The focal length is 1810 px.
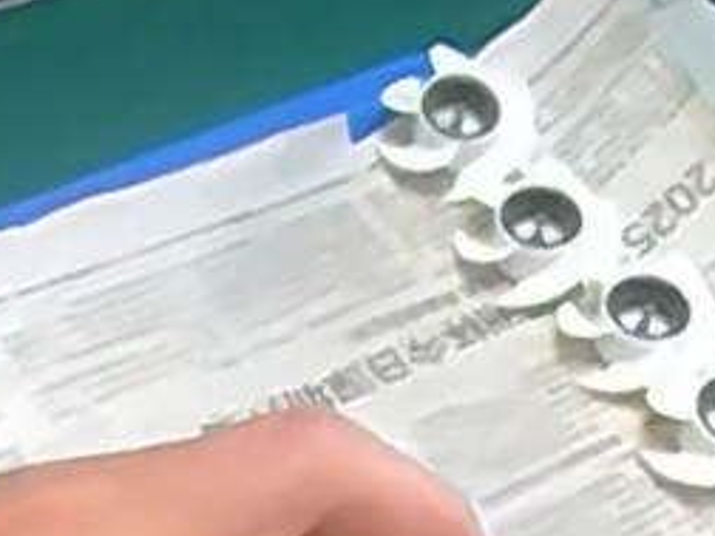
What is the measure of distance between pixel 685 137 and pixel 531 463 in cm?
11.0

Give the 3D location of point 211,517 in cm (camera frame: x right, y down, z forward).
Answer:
(-2.3, 4.0, 28.8)

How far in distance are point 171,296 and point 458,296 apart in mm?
78

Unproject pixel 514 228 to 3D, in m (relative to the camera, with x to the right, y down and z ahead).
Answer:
(0.044, -0.011, 0.501)

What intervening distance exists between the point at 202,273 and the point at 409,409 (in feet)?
0.233

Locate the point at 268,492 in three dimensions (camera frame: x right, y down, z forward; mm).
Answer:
(-14, 36, 289)

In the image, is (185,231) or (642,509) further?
(185,231)

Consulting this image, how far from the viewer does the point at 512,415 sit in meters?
0.471

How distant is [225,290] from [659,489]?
0.424 feet

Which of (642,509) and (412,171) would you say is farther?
(412,171)

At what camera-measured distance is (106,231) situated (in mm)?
497

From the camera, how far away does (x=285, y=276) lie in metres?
0.497

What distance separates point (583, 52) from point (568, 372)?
0.364ft

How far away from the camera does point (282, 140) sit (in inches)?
20.60

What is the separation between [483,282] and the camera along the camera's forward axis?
499 millimetres

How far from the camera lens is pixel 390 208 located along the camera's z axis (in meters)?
0.523

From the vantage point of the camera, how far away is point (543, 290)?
0.495 m

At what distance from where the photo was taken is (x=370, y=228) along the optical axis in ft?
1.687

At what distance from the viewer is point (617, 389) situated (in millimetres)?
471

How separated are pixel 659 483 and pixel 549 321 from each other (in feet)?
0.186
